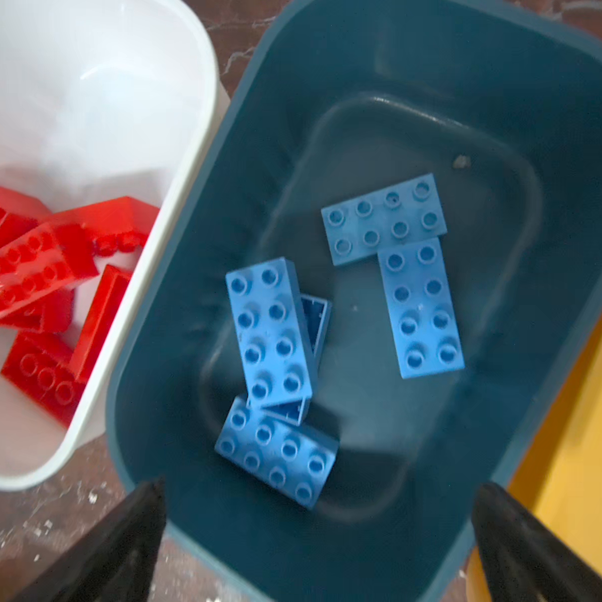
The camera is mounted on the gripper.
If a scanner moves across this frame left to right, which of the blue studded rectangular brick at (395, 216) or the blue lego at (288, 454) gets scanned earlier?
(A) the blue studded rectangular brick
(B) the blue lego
(B)
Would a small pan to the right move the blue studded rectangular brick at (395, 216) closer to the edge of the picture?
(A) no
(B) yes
(A)
